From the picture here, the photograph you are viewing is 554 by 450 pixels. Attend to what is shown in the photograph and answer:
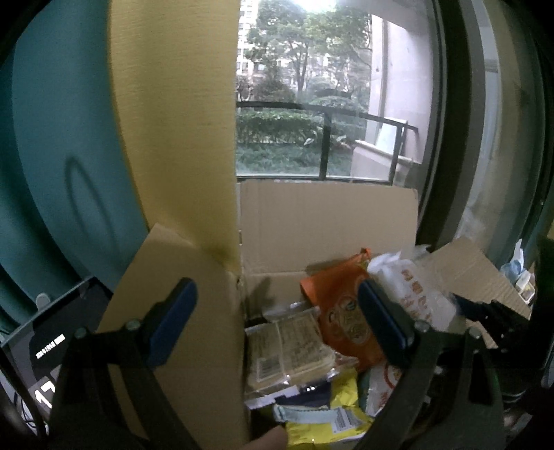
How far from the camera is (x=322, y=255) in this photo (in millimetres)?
264

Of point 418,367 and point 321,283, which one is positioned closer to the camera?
point 418,367

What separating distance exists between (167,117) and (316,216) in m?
0.196

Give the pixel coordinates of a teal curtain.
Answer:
(52, 138)

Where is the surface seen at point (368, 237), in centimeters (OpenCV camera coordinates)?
(12.7, 1.6, 26.8)

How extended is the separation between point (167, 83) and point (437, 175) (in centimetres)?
38.0

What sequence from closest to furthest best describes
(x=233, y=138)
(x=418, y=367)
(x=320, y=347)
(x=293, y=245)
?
(x=418, y=367) → (x=233, y=138) → (x=320, y=347) → (x=293, y=245)

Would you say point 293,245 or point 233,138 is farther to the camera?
point 293,245

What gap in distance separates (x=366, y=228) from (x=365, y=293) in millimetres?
187

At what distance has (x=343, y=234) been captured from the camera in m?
0.263

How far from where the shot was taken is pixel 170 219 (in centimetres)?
18.0

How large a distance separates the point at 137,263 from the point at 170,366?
7.7 centimetres

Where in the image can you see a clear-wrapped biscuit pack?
(291,350)

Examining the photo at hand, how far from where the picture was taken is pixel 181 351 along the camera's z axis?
0.387ft

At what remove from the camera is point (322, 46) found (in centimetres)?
23.2

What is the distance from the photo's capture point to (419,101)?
0.819 feet

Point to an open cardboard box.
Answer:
(329, 222)

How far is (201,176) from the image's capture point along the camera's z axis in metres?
0.156

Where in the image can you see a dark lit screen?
(45, 346)

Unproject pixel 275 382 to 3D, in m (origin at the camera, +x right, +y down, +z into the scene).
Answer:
(0.001, 0.135, 0.147)

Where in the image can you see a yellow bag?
(314, 432)

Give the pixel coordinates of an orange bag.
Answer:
[343,312]

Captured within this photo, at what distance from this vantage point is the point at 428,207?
29.8 centimetres
